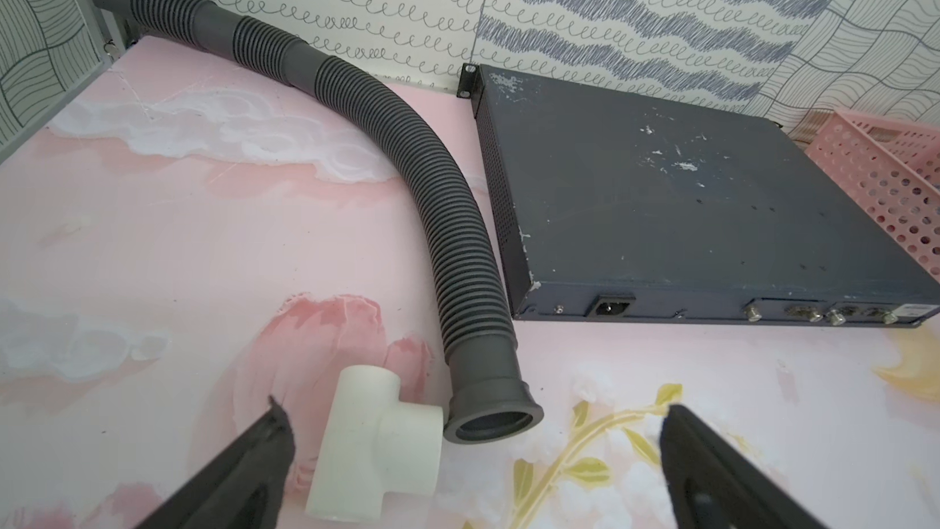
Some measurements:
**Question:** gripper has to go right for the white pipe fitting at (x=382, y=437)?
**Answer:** no

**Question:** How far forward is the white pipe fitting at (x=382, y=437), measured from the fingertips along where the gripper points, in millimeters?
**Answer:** Something like 60 millimeters.

